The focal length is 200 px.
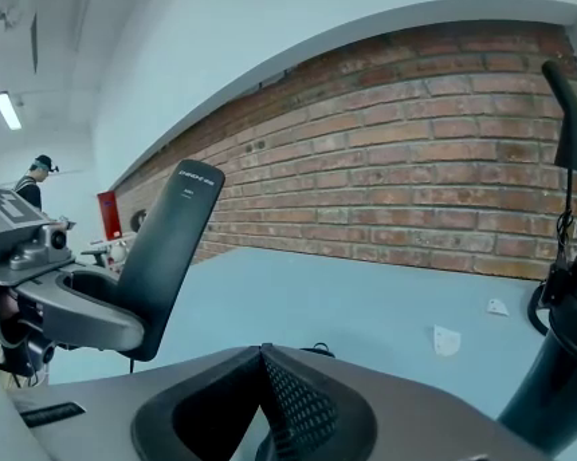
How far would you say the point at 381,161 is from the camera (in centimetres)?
56.3

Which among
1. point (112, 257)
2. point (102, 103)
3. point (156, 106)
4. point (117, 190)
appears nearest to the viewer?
point (156, 106)

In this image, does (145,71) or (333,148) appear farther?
(145,71)

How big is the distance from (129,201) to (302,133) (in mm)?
2487

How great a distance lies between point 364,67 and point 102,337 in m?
0.785

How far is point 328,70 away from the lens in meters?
0.575

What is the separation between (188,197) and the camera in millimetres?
149

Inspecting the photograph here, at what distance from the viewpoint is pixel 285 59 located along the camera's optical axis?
54.3cm

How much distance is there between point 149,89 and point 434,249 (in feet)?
5.594

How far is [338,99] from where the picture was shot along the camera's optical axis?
0.586 m

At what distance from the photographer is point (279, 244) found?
0.847 m

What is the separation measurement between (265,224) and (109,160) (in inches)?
99.09

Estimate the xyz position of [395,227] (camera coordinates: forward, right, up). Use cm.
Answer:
(57.9, 31.7, 1.2)

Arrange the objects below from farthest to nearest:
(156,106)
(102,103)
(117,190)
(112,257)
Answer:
(117,190), (102,103), (112,257), (156,106)

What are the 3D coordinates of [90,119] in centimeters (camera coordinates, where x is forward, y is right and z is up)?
(266.2, -379.5, 229.6)

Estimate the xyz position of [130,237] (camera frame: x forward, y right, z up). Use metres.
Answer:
(1.699, -1.585, -0.056)

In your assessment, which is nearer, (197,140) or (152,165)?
(197,140)

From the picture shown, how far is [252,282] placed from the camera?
1.878 ft

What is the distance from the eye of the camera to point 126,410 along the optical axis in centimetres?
3.5

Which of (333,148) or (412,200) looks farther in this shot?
(333,148)

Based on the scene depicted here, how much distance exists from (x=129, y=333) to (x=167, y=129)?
3.943ft

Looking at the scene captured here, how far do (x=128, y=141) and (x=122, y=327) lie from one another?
78.59 inches

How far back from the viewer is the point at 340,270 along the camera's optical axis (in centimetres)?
60.5
